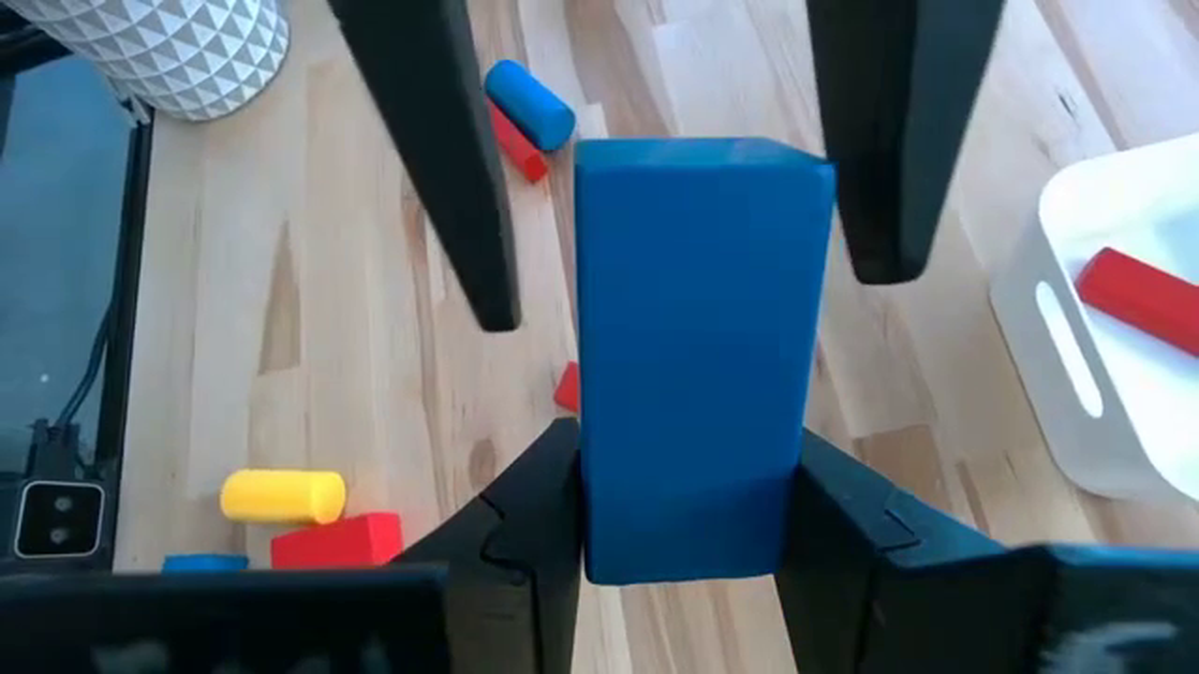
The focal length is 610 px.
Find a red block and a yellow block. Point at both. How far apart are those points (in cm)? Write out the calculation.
Red block: pixel (1143, 296), depth ≈ 28.5 cm
Yellow block: pixel (265, 495), depth ≈ 33.6 cm
Offset in the image plane ≈ 45.9 cm
Depth offset = 33.6 - 28.5 = 5.1 cm
Straight-line distance = sqrt(offset in the image plane^2 + depth offset^2) = sqrt(45.9^2 + 5.1^2) = 46.2 cm
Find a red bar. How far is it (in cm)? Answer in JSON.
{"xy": [521, 152], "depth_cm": 38.4}
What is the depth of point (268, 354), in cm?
39.8
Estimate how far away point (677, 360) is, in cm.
7.7
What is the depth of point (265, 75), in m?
0.467
